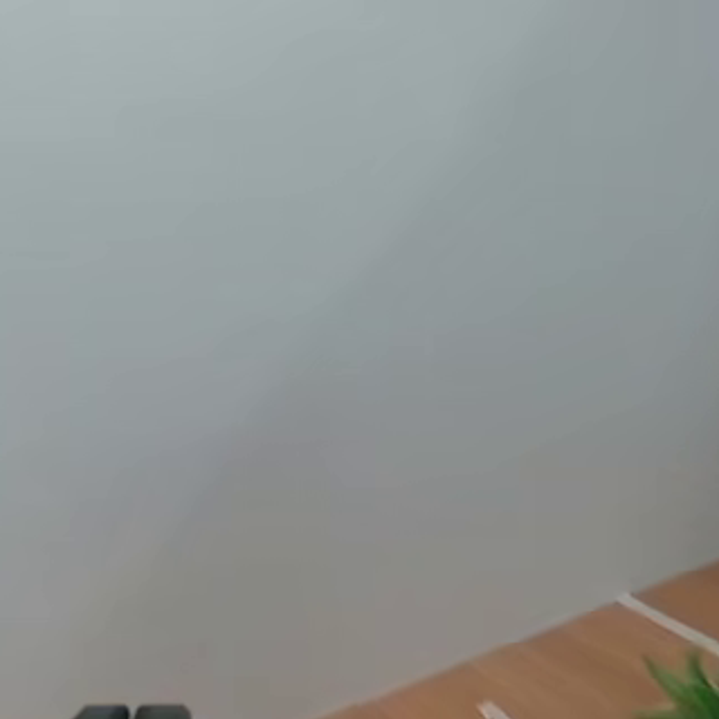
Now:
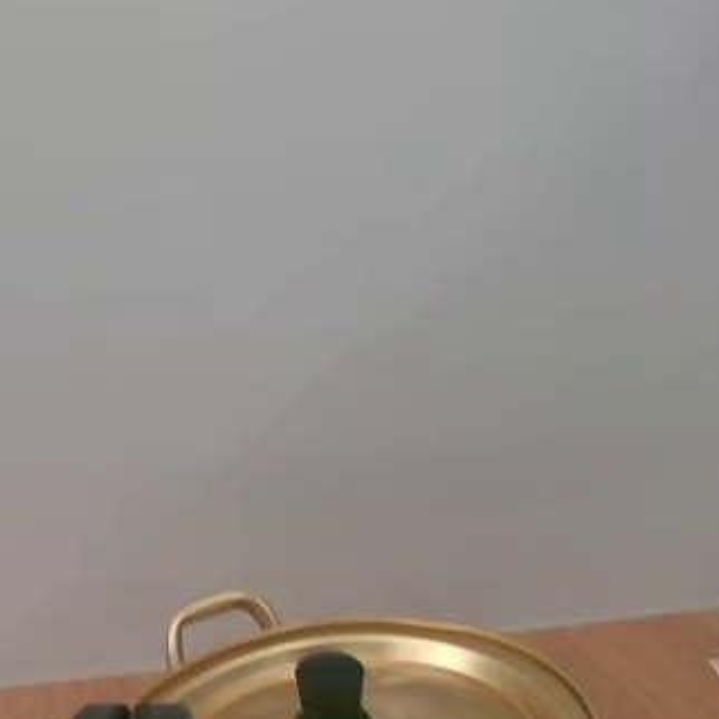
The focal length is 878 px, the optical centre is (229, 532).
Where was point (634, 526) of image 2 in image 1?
[399, 624]
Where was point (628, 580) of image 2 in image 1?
[403, 665]
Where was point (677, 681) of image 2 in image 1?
out of view
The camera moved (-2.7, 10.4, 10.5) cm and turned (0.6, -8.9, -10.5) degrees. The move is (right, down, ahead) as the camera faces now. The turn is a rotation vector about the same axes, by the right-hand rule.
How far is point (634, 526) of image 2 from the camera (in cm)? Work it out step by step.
Match in image 1: (399, 624)
Lens distortion: small
Corrected for the turn = (399, 624) rotated by (-0.6, 8.9, 10.5) degrees = (524, 681)
Disparity in y = 681 - 526 = 155 px
Pixels from centre = 681 - 532 = 149 px
Depth = (focal length * move down - pixels from centre * move ahead) / disparity = (878 * 10.4 - 149 * 10.5) / 155 = (9131.2 - 1564.5) / 155 = 7566.7 / 155 = 48.8 cm
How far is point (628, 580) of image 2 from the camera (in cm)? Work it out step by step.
Match in image 1: (403, 665)
Lens distortion: small
Corrected for the turn = (403, 665) rotated by (-0.6, 8.9, 10.5) degrees = (520, 724)
Disparity in y = 724 - 580 = 144 px
Pixels from centre = 724 - 532 = 192 px
Depth = (focal length * move down - pixels from centre * move ahead) / disparity = (878 * 10.4 - 192 * 10.5) / 144 = (9131.2 - 2016) / 144 = 7115.2 / 144 = 49.4 cm
